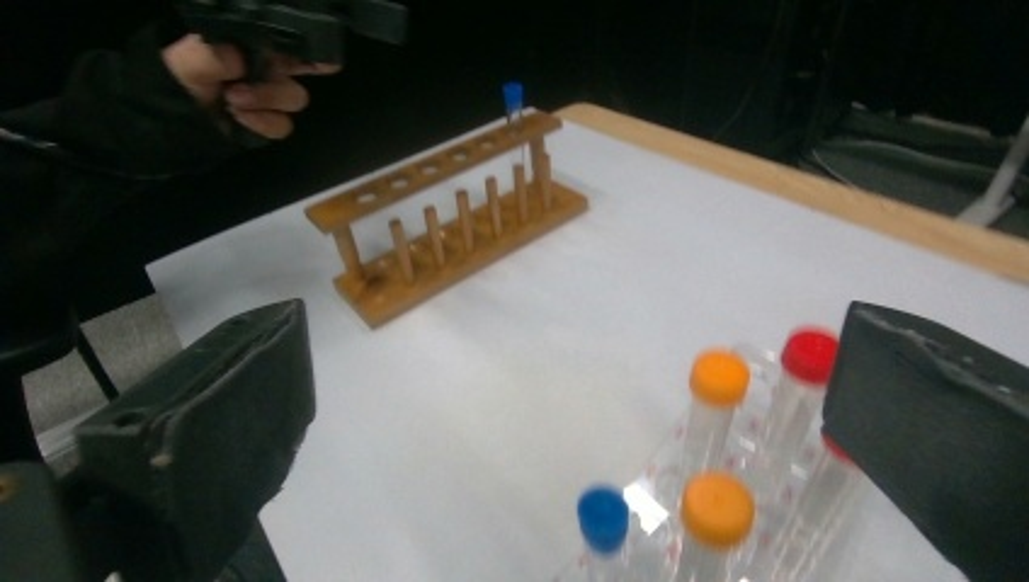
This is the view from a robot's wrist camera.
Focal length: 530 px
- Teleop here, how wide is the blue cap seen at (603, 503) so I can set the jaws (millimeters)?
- 14 mm
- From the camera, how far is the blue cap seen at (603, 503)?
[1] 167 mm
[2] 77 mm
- [1] 167 mm
